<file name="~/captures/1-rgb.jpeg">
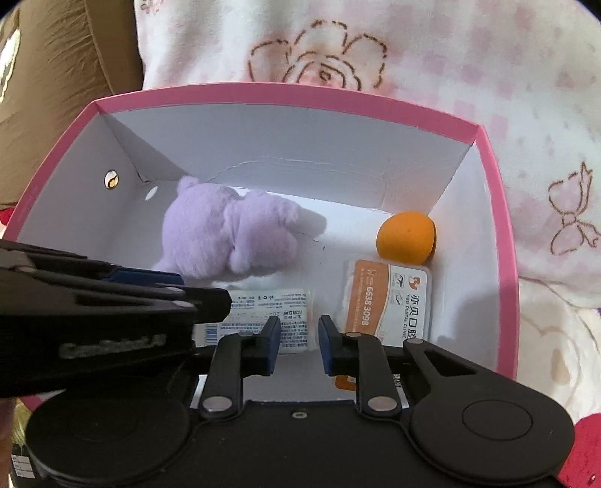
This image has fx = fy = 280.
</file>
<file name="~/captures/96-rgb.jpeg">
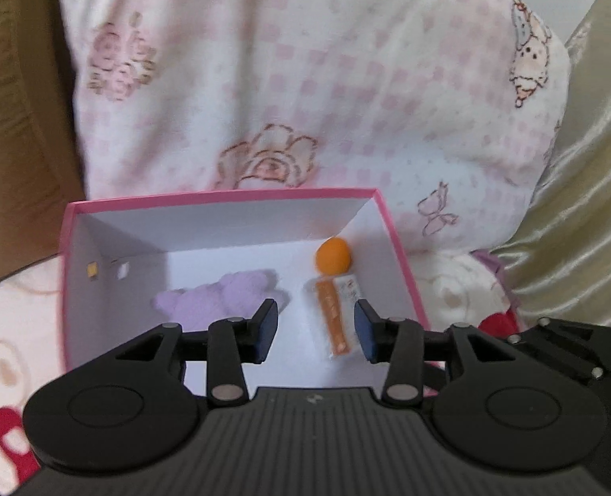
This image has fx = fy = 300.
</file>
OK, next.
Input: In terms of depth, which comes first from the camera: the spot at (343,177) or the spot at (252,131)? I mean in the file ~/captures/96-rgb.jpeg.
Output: The spot at (252,131)
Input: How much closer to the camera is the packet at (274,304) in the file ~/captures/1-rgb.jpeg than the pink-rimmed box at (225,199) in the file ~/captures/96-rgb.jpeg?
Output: 67 mm
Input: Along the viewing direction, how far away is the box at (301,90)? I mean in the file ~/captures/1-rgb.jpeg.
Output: 136 mm
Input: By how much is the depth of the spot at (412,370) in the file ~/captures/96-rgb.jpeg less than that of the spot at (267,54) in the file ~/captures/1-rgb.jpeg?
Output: 82 mm
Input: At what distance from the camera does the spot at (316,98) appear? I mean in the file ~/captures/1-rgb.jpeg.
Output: 138 mm
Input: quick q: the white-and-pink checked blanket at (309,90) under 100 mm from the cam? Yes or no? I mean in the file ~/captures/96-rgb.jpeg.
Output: No
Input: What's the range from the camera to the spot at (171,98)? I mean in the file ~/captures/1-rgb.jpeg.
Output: 151 mm
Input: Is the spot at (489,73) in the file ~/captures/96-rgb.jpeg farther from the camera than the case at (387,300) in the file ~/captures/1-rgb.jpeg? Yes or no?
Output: Yes
